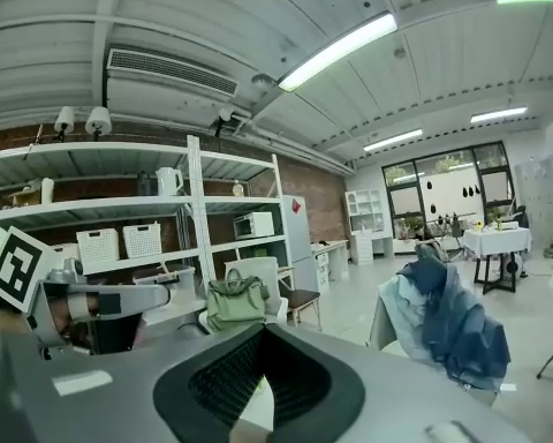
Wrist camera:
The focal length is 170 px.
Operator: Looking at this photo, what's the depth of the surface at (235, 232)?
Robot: The range from the camera to the surface at (235, 232) is 198 centimeters.
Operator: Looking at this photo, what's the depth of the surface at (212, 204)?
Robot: The range from the camera to the surface at (212, 204) is 156 centimeters.
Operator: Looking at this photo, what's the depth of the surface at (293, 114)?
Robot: The range from the camera to the surface at (293, 114) is 259 centimeters.
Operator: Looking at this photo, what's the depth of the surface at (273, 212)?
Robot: The range from the camera to the surface at (273, 212) is 205 centimeters.
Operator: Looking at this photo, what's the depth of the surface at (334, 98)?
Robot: The range from the camera to the surface at (334, 98) is 227 centimeters.
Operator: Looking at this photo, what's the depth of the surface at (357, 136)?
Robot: The range from the camera to the surface at (357, 136) is 307 centimeters.
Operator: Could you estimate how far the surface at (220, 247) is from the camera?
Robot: The surface at (220, 247) has a depth from the camera of 142 centimeters.
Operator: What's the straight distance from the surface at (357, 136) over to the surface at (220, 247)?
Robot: Going straight from the surface at (357, 136) to the surface at (220, 247) covers 320 centimeters.
